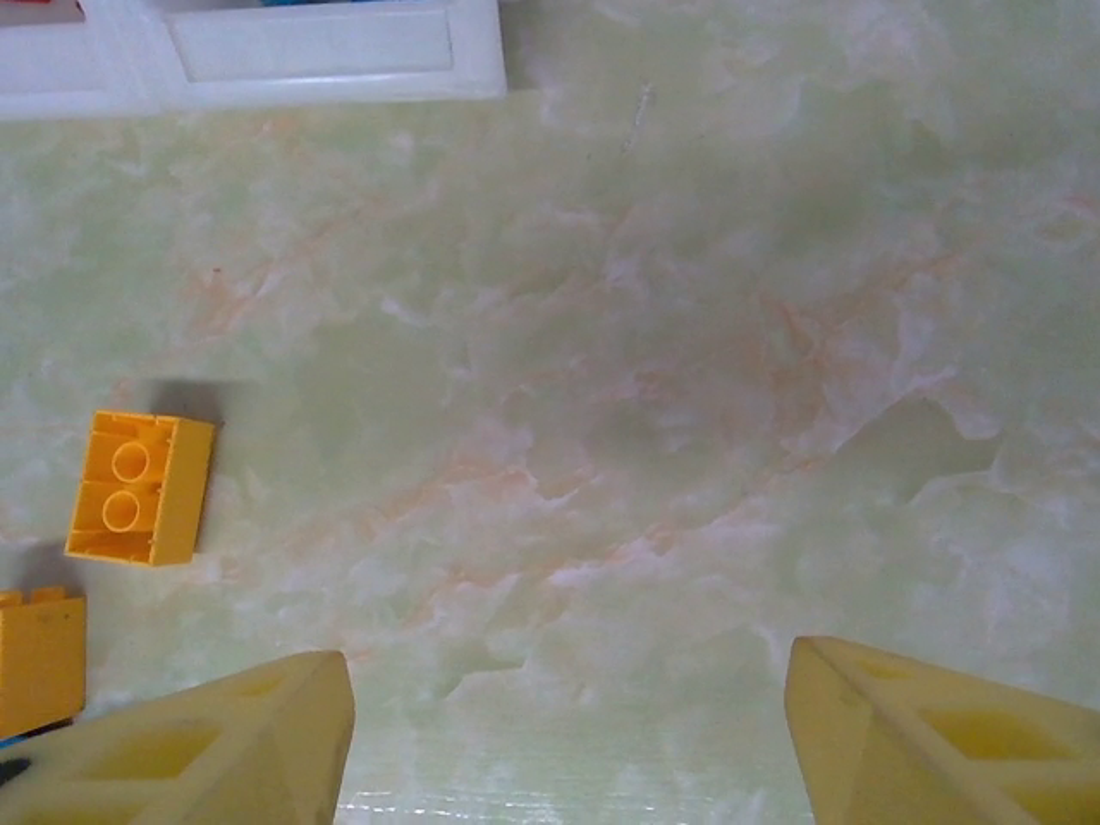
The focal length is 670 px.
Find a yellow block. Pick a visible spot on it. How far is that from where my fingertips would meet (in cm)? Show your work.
Where the fingertips would meet: at (567, 675), depth ≈ 9.3 cm
Yellow block: at (146, 463), depth ≈ 21.5 cm
Forward = object depth - fingertip depth = 21.5 - 9.3 = 12.2 cm
Right of the fingertips ≈ -13.4 cm
Down from the fingertips ≈ -2.0 cm
Straight-line distance = √(forward² + right² + down²) = √(12.2² + (-13.4)² + (-2.0)²) = 18.2 cm
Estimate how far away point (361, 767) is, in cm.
21.2
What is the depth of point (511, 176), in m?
0.237
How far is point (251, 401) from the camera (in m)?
0.237
